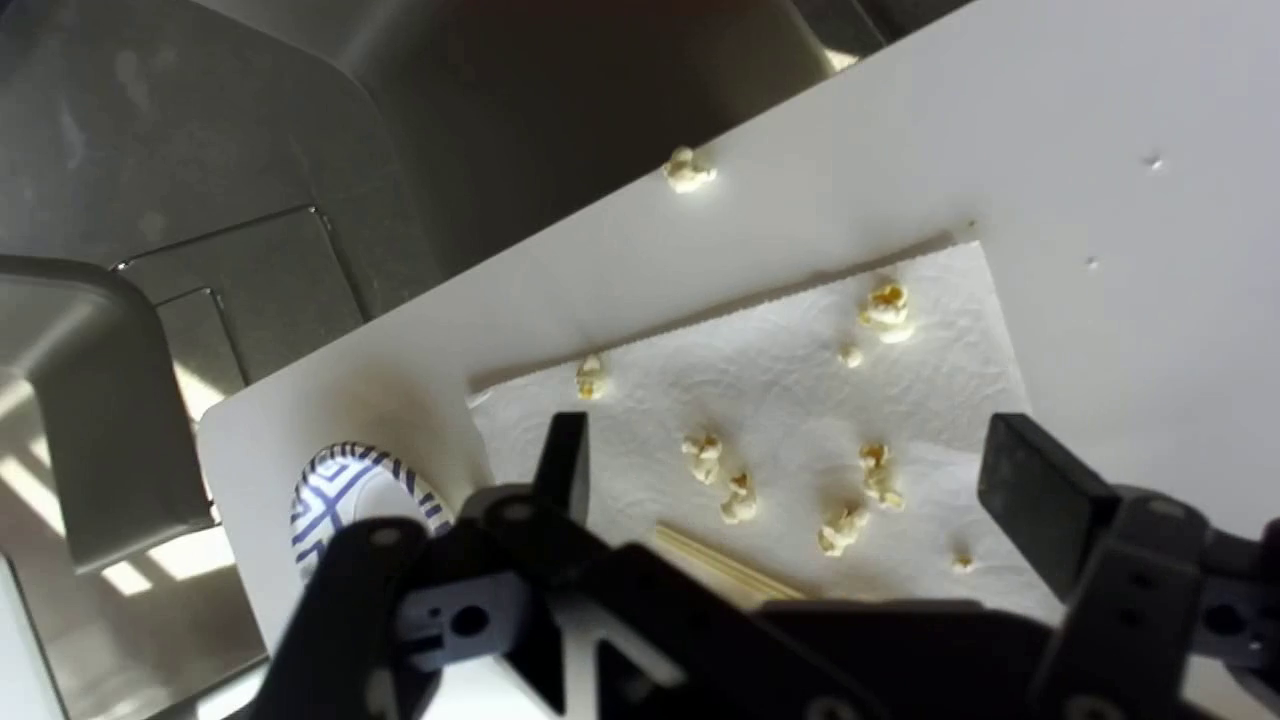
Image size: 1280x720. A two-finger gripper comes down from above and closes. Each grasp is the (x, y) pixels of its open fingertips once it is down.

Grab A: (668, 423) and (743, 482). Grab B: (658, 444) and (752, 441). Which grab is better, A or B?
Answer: B

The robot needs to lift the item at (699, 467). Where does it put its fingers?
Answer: [[673, 458], [739, 450]]

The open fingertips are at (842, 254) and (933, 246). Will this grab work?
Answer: No

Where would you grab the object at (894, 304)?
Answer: [[849, 316], [939, 308]]

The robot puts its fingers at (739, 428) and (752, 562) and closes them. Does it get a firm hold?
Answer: Yes

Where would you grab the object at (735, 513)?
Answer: [[733, 543], [754, 447]]

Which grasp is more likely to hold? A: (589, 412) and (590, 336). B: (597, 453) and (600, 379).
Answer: A

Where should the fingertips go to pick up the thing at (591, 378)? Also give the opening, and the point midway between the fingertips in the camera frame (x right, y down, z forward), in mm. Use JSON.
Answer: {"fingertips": [[571, 386], [618, 367]], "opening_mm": 32, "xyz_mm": [-26, 7, 375]}

